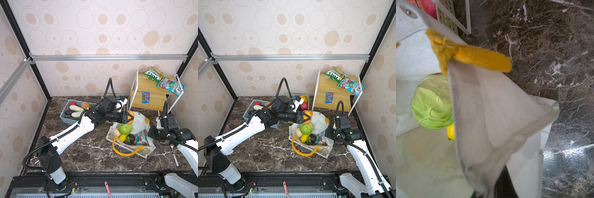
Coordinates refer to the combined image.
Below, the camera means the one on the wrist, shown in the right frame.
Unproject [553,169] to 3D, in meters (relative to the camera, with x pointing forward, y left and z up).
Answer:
(0.242, -0.126, -0.144)

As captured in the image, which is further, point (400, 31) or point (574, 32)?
point (574, 32)

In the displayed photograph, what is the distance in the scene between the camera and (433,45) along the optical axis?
0.067 metres

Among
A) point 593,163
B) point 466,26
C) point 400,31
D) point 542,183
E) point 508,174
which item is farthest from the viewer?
point 466,26

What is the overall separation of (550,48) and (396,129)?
0.354 m

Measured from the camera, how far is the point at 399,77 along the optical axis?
186 millimetres

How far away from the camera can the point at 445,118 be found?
0.188m

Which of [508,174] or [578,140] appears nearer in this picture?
[508,174]

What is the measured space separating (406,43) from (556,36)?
0.267m

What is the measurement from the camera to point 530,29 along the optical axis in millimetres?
256

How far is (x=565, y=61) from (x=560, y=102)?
0.081 metres

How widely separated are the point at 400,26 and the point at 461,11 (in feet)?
0.907

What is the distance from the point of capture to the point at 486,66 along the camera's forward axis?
2.82 inches

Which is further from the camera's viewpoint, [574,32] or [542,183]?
[542,183]

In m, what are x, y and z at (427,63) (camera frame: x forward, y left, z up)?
(0.164, 0.101, 0.049)

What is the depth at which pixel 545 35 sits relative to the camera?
0.806 ft

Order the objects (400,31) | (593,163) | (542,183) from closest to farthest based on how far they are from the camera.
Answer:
(400,31) < (593,163) < (542,183)

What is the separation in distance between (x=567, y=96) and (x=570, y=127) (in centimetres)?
6.0

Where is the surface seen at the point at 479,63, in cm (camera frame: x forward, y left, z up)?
(7.0, 1.0, 2.0)

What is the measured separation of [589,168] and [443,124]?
29.0 centimetres

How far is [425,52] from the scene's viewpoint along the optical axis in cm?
14.2

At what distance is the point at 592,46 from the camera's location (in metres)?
0.216

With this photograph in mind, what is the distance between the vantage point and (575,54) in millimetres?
226
